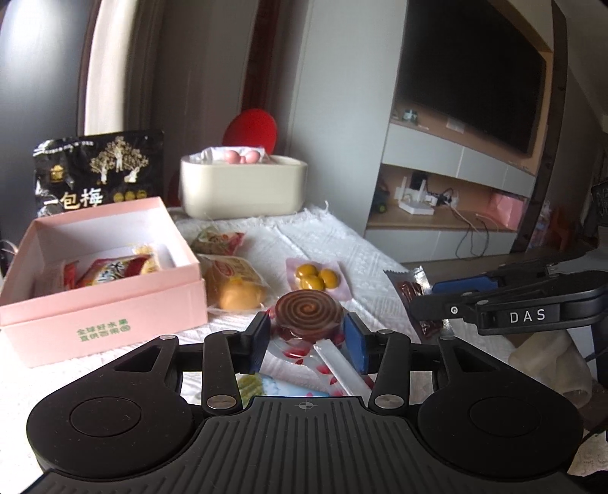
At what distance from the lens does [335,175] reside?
3.869 feet

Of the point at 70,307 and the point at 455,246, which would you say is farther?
the point at 455,246

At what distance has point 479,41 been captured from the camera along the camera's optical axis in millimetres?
1122

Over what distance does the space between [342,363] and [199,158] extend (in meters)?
0.453

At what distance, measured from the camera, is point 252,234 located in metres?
0.448

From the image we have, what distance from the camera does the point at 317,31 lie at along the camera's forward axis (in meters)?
0.858

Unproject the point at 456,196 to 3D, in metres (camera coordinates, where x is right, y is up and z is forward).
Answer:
(1.140, 0.406, 1.902)

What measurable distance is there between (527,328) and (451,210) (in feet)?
6.580

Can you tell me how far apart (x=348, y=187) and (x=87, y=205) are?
1054 millimetres

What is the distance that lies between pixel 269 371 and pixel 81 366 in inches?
6.63

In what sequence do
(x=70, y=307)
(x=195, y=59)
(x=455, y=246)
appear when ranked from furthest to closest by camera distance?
(x=455, y=246) → (x=195, y=59) → (x=70, y=307)

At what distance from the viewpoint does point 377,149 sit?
1179 mm

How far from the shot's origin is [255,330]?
0.114 metres

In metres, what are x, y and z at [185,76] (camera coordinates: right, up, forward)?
(-0.357, 0.521, 0.683)

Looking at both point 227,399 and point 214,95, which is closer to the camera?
point 227,399

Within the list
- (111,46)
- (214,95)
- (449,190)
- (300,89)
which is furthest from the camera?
(449,190)

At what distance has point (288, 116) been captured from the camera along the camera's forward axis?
1.010 m

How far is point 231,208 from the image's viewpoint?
1.576 ft

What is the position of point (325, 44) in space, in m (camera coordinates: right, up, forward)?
(0.082, 0.802, 0.892)

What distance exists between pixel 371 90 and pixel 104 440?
1261 mm

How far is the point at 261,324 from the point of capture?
123 millimetres

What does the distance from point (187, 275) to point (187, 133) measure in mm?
710
